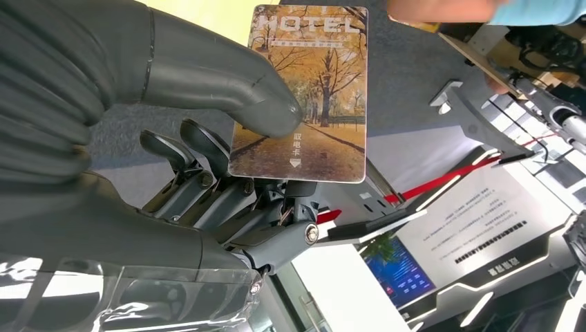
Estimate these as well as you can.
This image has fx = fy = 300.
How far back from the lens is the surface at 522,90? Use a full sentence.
From the lens, the surface at 522,90 is about 1.56 meters away.

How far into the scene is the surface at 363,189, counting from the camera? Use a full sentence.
From where the picture was taken, the surface at 363,189 is about 1.34 meters away.

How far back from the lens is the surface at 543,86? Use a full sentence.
The surface at 543,86 is at a depth of 1.54 meters.

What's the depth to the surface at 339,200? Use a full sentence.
The distance from the camera to the surface at 339,200 is 1.32 meters.

